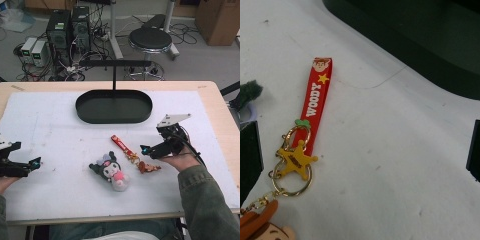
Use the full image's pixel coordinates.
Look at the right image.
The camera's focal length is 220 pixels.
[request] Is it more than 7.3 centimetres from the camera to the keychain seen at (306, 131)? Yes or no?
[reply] yes
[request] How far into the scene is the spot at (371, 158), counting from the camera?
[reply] about 17 centimetres
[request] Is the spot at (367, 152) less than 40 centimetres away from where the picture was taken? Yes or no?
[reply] yes
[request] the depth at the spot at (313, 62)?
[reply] about 21 centimetres
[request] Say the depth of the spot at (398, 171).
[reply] about 17 centimetres
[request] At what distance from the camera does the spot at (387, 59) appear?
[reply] about 23 centimetres
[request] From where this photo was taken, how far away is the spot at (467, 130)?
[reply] about 19 centimetres
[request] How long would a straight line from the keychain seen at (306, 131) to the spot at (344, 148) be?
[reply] about 3 centimetres
